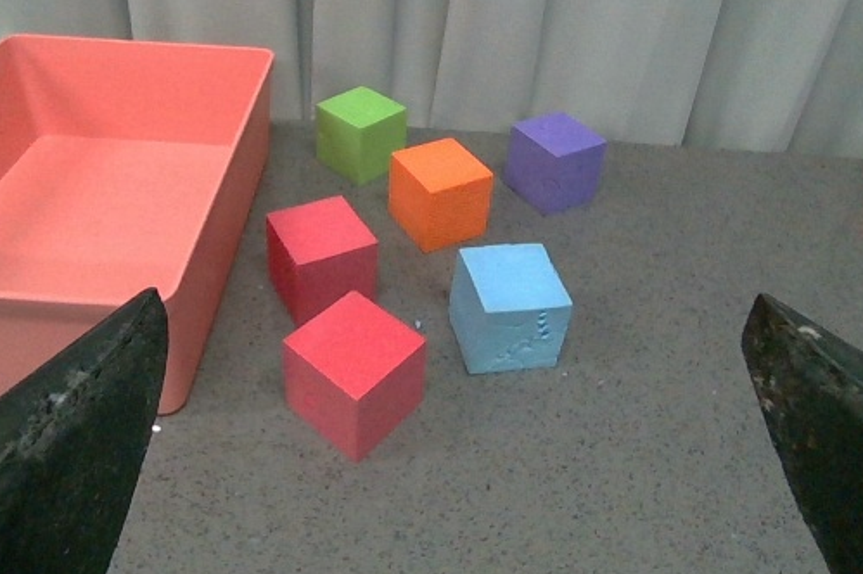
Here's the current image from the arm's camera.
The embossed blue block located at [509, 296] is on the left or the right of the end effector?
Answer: Should be right.
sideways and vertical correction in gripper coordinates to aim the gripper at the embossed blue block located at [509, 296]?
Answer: It's 6.7cm to the right and 20.5cm down in the gripper's frame.
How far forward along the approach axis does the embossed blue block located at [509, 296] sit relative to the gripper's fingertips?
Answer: Still 26.0cm.
